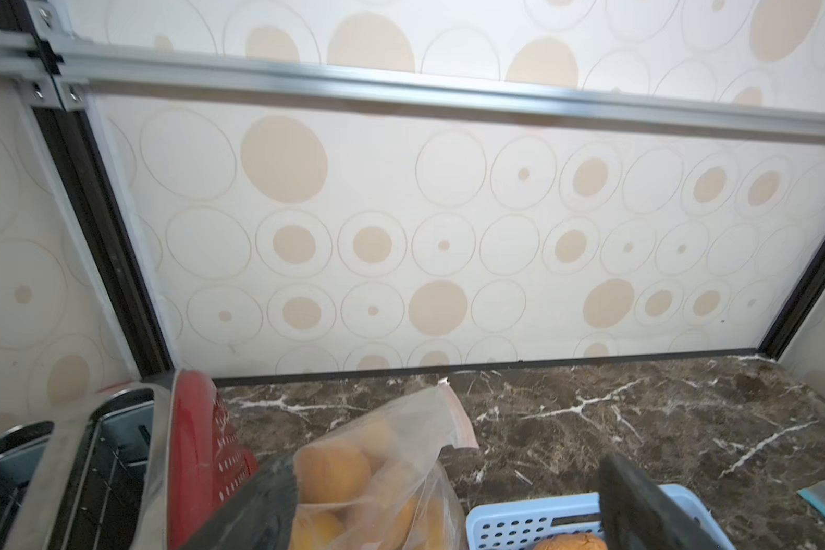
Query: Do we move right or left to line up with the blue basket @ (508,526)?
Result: I'd say right.
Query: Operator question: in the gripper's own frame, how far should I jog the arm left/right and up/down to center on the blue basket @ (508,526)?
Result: Move the gripper 6.1 cm to the right and 28.2 cm down.
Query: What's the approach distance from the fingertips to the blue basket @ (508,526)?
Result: The blue basket @ (508,526) is 14.2 cm ahead.
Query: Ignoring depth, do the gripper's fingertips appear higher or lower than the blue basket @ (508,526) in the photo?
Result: In the photo, the gripper's fingertips appear higher than the blue basket @ (508,526).
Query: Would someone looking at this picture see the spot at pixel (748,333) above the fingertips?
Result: Yes.
